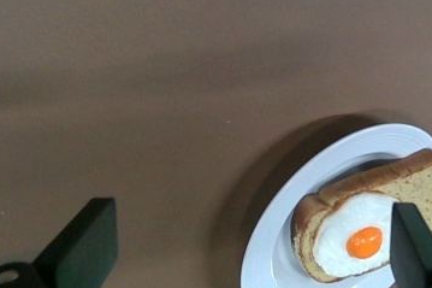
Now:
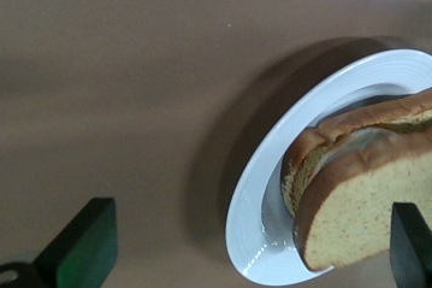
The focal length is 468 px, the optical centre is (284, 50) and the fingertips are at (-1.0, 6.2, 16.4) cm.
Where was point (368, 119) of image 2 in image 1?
[362, 185]
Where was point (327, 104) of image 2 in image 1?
[324, 172]
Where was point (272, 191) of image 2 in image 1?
[282, 250]
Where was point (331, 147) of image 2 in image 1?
[330, 211]
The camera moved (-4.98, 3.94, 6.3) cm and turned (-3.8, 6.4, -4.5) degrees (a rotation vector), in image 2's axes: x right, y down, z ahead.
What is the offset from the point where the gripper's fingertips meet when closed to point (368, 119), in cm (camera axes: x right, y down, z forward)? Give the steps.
Same point in image 1: (362, 185)
Lens distortion: small
With the camera's turn undone = (362, 185) rotated by (3.8, -6.4, 4.5) degrees = (299, 154)
Parallax in x = 299 - 368 = -69 px
Pixels from centre = 299 - 284 = 15 px
Depth = (focal length * move right - pixels from centre * move ahead) / parallax = (468 * (-4.98) - 15 * 6.3) / (-69) = (-2330.64 - 94.5) / (-69) = -2425.14 / (-69) = 35.1 cm
Right of the camera = (x - centre x) * depth / focal length = (368 - 284) * 35.1 / 468 = 6.3 cm
Down from the camera = (y - centre y) * depth / focal length = (119 - 50) * 35.1 / 468 = 5.2 cm
Offset = (right, down, depth) - fingertips = (6.3, 5.2, 35.1) - (-1.0, 6.2, 16.4) = (7.3, -1.0, 18.7) cm
Would closing now pinch that exact spot? no
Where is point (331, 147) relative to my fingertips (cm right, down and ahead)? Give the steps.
Same point in image 1: (330, 211)
Lens distortion: small
With the camera's turn undone = (330, 211) rotated by (3.8, -6.4, 4.5) degrees = (266, 178)
Parallax in x = 266 - 331 = -65 px
Pixels from centre = 266 - 284 = -18 px
Depth = (focal length * move right - pixels from centre * move ahead) / parallax = (468 * (-4.98) - (-18) * 6.3) / (-65) = (-2330.64 - (-113.4)) / (-65) = -2217.24 / (-65) = 34.1 cm
Right of the camera = (x - centre x) * depth / focal length = (331 - 284) * 34.1 / 468 = 3.4 cm
Down from the camera = (y - centre y) * depth / focal length = (147 - 50) * 34.1 / 468 = 7.1 cm
Offset = (right, down, depth) - fingertips = (3.4, 7.1, 34.1) - (-1.0, 6.2, 16.4) = (4.4, 0.9, 17.7) cm
Would closing now pinch that exact spot? no
